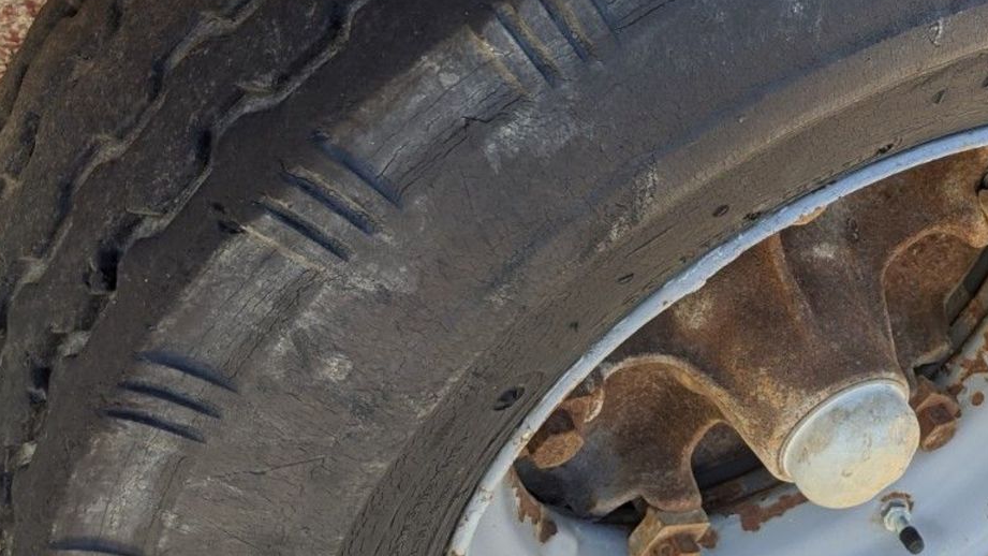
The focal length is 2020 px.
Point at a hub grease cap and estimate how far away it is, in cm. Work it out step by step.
Position in the image: (852, 444)
Endpoints: (795, 485), (910, 401)
Apparent size = sqrt((910 - 795)**2 + (485 - 401)**2) = 142 px
Real size ~ 6.9 cm
Depth = focal length * real size / apparent size = 2020 * 6.9 / 142 = 98.2 cm
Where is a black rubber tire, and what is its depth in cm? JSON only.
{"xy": [617, 113], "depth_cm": 73.4}
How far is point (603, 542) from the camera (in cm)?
104.2
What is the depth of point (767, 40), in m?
0.741
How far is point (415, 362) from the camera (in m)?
0.758
